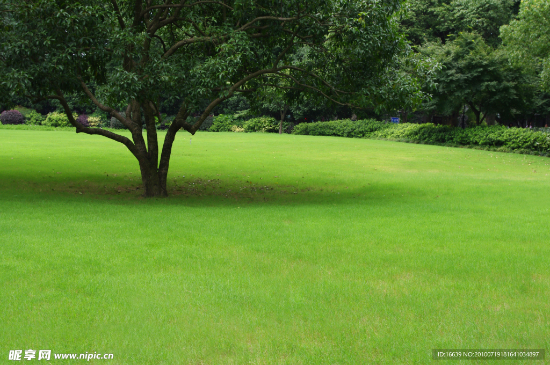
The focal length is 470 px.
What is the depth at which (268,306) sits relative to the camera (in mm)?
4676

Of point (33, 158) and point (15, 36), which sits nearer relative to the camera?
point (15, 36)

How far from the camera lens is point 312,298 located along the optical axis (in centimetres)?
489

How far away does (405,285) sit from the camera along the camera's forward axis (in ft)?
17.4

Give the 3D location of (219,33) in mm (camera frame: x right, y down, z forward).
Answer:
(-1225, -3285, 10344)

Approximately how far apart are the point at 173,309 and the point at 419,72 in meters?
8.70

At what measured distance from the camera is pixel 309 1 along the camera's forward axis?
33.9 feet

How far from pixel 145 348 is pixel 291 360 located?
1.20 m

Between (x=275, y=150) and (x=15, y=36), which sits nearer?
(x=15, y=36)

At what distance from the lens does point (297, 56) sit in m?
47.0

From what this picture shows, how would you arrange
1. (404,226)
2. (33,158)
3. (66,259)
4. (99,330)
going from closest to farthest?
(99,330), (66,259), (404,226), (33,158)

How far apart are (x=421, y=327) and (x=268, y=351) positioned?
4.76 ft

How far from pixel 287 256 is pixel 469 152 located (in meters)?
23.8

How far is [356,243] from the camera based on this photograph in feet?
23.8

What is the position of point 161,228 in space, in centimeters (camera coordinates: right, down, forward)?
(-194, 80, 804)

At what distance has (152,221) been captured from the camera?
28.4 feet

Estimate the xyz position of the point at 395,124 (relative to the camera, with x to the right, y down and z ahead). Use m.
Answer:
(10.35, -5.02, 40.47)

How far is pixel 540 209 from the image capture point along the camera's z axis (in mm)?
10391

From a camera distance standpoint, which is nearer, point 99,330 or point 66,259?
point 99,330

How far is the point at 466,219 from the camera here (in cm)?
929

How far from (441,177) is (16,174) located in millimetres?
14050

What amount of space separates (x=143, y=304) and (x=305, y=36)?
27.9 ft

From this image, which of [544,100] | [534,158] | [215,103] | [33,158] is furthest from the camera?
[544,100]
